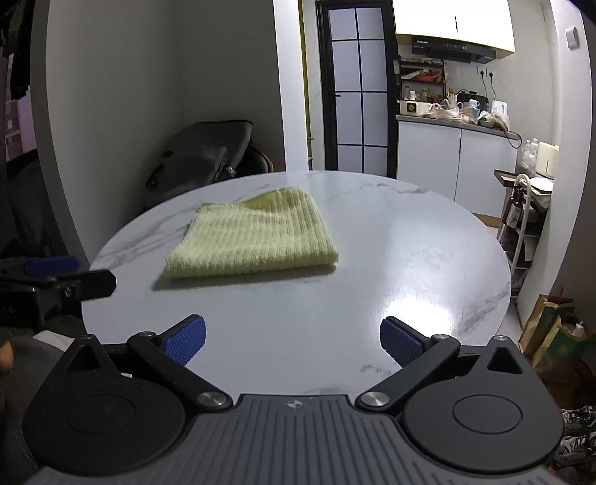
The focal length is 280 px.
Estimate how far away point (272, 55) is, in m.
0.808
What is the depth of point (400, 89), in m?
1.992
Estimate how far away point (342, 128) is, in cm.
249.2
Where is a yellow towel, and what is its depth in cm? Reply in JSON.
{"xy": [276, 230], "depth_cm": 33.1}
